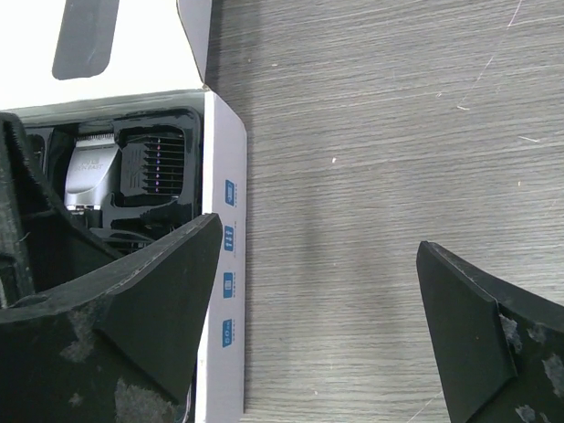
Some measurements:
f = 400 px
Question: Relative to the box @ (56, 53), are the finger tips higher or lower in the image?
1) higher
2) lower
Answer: 2

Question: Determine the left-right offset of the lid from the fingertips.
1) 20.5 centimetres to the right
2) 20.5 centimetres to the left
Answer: 2

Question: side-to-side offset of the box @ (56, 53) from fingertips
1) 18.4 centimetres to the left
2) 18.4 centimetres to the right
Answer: 1

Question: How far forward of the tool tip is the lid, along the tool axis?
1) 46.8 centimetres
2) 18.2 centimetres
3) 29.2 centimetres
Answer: 2

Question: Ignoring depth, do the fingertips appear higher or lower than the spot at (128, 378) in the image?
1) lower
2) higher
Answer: 2

